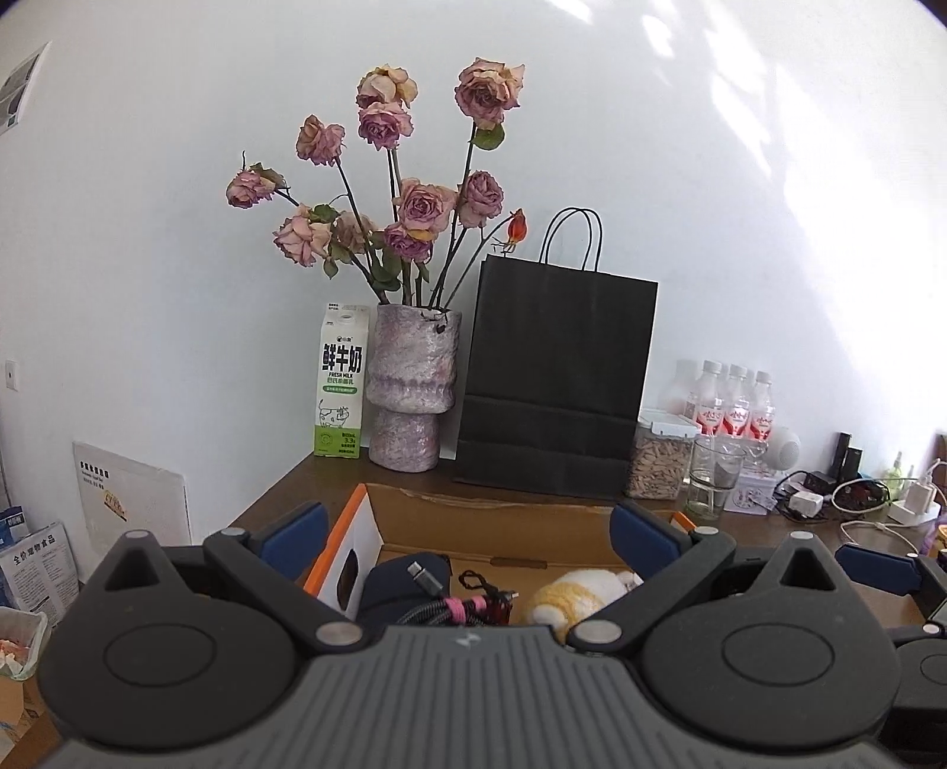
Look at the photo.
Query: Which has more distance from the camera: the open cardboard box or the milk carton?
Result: milk carton
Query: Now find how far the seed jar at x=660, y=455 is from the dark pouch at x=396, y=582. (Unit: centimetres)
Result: 47.2
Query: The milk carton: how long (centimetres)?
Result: 23.3
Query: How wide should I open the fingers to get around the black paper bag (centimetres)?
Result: 24.9
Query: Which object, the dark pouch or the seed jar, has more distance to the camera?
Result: seed jar
